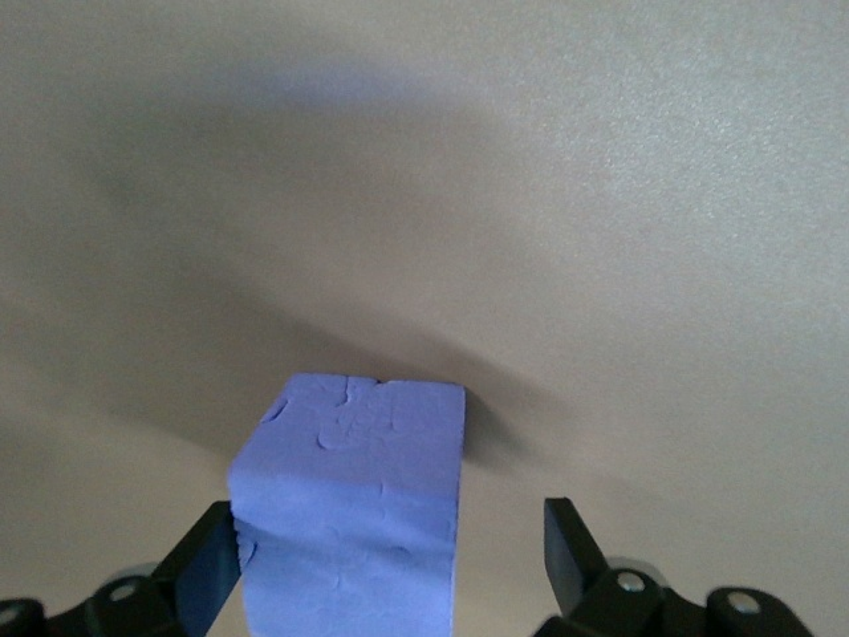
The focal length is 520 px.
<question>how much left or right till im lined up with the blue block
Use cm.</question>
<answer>0.9 cm left.</answer>
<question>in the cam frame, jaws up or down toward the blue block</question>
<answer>Up.</answer>
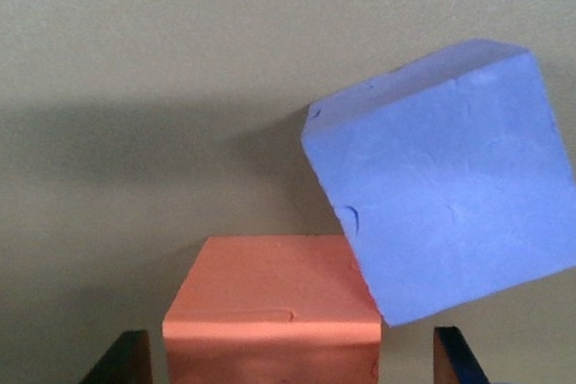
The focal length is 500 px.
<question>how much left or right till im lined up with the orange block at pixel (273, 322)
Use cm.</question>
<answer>0.4 cm left.</answer>
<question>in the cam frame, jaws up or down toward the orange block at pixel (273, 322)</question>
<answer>Up.</answer>
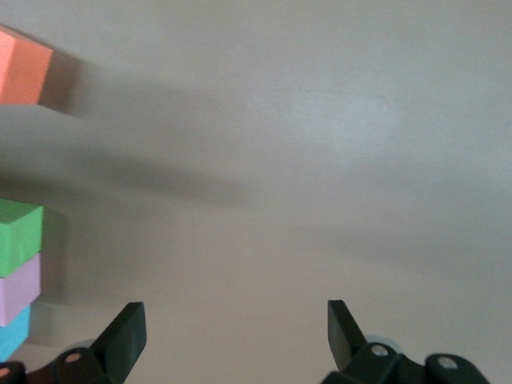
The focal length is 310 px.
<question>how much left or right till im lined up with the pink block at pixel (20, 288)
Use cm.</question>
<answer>25.5 cm left.</answer>
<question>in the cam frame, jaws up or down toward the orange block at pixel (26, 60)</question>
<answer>Up.</answer>
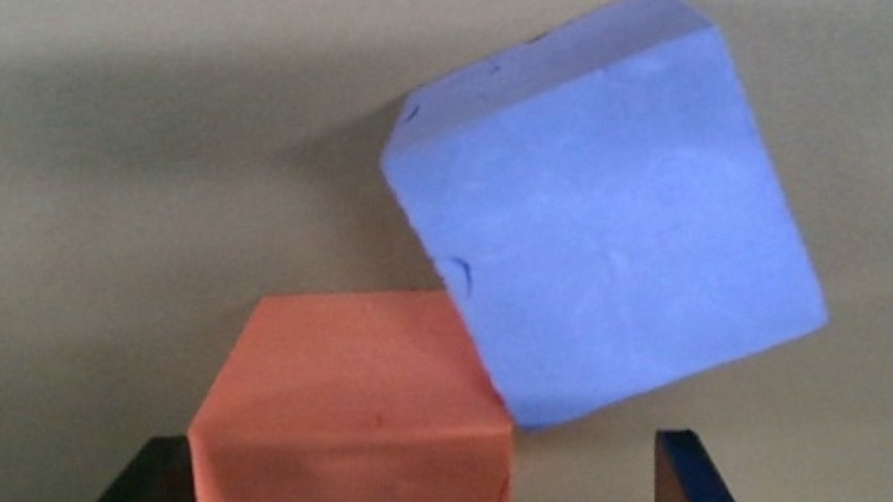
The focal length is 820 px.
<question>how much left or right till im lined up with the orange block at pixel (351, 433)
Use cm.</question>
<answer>1.3 cm left.</answer>
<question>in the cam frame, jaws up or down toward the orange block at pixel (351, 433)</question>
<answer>Up.</answer>
